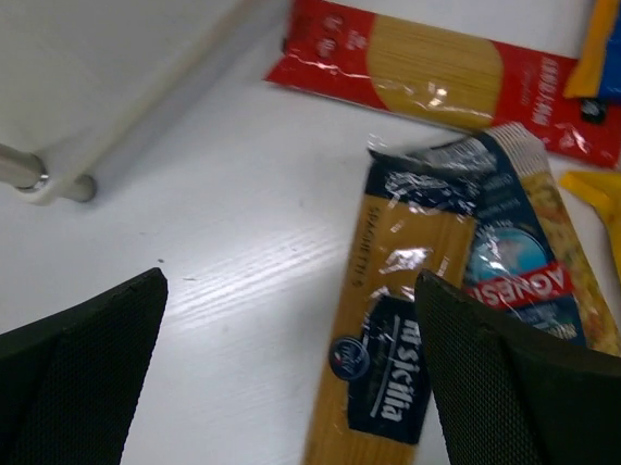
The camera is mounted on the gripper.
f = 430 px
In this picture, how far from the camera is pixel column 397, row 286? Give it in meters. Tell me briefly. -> Maybe 0.291 meters.
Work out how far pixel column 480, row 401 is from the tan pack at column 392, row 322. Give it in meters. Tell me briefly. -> Somewhere around 0.205 meters.
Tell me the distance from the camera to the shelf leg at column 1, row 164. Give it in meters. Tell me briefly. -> Around 0.273 meters.
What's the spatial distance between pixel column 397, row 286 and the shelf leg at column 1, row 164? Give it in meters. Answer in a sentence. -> I'd say 0.274 meters.
